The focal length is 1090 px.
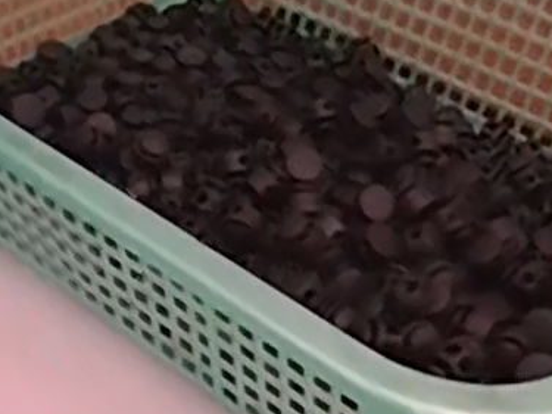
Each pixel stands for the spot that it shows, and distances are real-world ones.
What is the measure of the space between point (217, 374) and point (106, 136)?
0.16m

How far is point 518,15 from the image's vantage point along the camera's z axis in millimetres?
561

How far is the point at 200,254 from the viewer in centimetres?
35.4

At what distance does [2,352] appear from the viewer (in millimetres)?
459

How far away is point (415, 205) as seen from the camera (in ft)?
1.59

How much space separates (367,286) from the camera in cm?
43.9

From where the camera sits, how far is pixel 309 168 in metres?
0.51

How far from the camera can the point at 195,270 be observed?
357mm

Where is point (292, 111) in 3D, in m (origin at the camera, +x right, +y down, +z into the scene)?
(0.007, -0.048, 0.552)

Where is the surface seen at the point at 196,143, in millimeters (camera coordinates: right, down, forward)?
(-39, -30, 523)

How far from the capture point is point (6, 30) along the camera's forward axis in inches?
22.86

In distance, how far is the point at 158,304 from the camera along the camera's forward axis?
40.7 centimetres

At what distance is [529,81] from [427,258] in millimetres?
151

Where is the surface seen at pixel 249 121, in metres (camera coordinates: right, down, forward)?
(-0.014, -0.042, 0.538)
